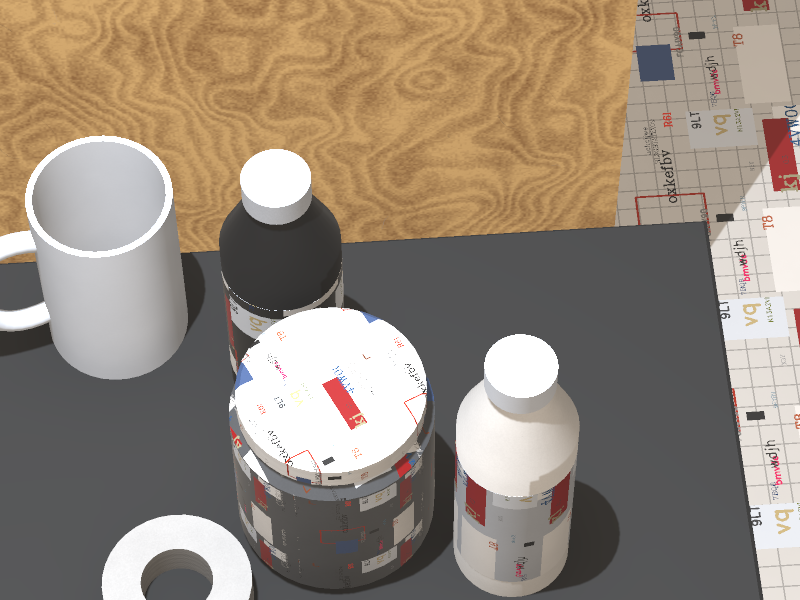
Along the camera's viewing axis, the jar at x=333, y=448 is 123 cm out.
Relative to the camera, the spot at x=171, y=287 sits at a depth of 134 cm.
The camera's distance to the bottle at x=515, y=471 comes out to 122 cm.
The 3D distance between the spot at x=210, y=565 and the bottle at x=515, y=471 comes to 16 cm.
